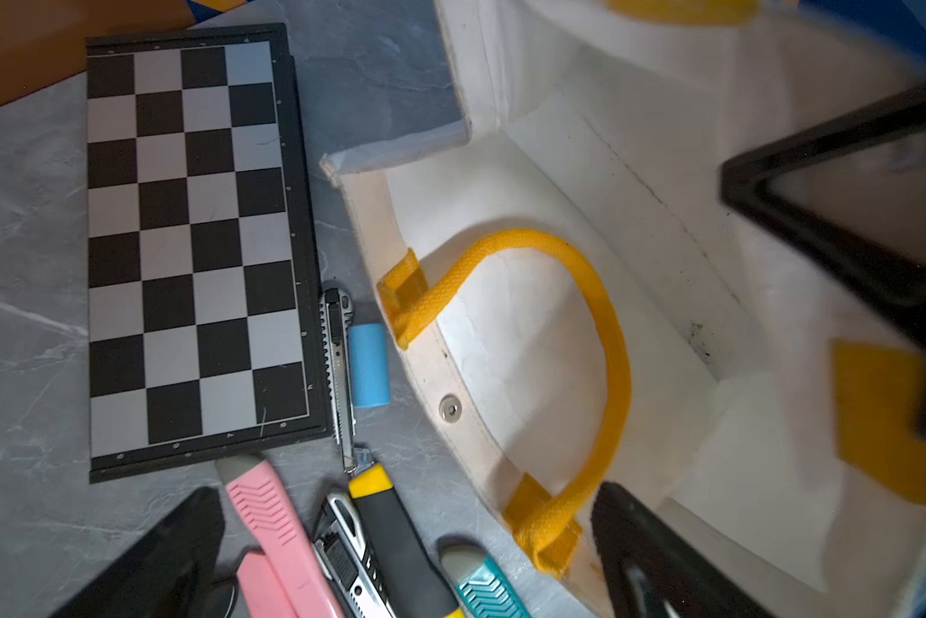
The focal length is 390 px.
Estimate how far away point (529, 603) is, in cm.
29.8
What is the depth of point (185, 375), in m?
0.270
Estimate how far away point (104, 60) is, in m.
0.309
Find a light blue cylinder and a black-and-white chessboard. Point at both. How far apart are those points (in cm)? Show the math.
Light blue cylinder: at (366, 336), depth ≈ 29.7 cm
Black-and-white chessboard: at (208, 370), depth ≈ 27.1 cm
Difference across the image ≈ 10.9 cm
Depth difference = 29.7 − 27.1 = 2.6 cm
Total distance = √(difference across the image² + depth difference²) = √(10.9² + 2.6²) = 11.2 cm
